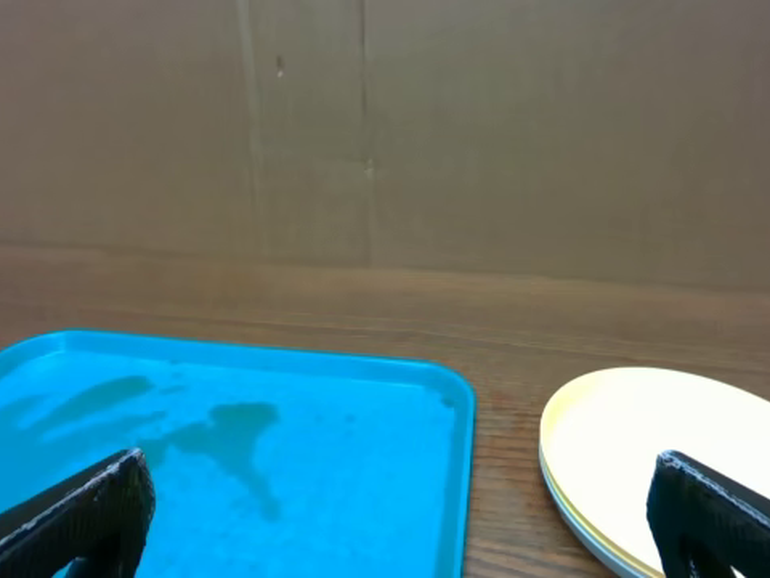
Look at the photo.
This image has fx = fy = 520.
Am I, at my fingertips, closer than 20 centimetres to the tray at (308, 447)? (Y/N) N.
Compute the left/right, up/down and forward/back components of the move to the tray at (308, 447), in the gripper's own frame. Left 6.3 centimetres, then down 17.9 centimetres, then forward 20.9 centimetres.
